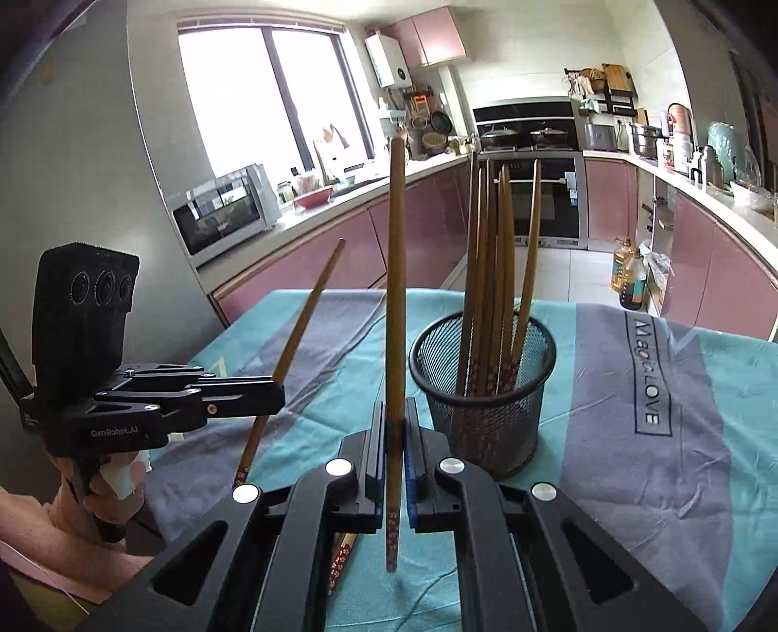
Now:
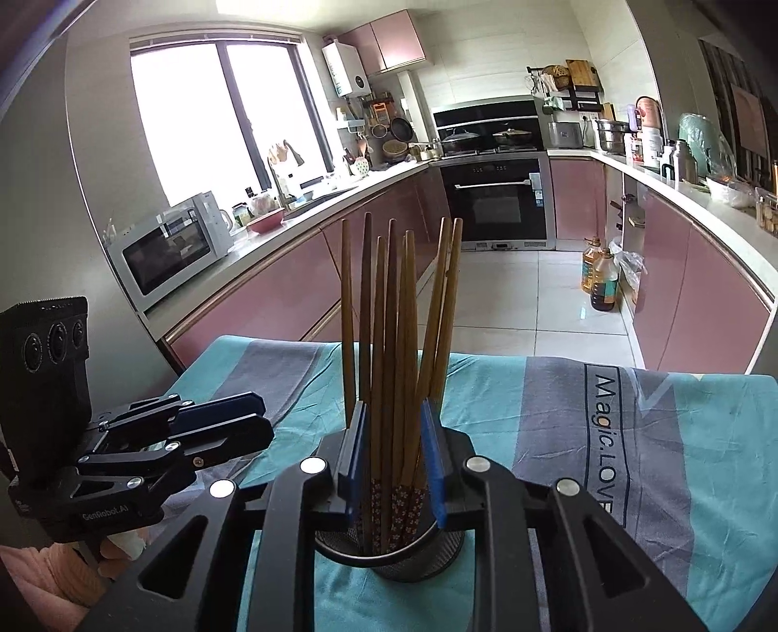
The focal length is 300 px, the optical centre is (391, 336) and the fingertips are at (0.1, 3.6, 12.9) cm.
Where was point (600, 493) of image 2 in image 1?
[648, 407]
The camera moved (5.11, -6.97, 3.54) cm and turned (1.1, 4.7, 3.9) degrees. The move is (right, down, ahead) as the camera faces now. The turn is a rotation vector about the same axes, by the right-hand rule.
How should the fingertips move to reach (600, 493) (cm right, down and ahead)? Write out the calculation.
Same point in image 1: (648, 407)
Lens distortion: too large to triangulate
Depth by eye ≈ 16.3 cm
Right of the camera ≈ 16.0 cm
Down from the camera ≈ 11.9 cm
From the fingertips = (right, down, depth) - fingertips = (16.0, 11.9, 16.3) - (0.1, 3.6, 12.9) = (15.9, 8.3, 3.4) cm
If I closed now, would that point be between the fingertips? no
